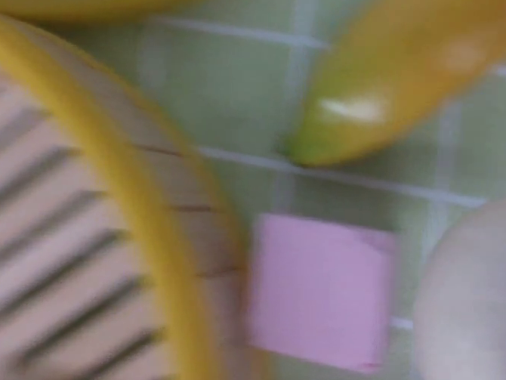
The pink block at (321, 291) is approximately 3.6 cm in width.
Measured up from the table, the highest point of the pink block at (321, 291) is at 3.5 cm.
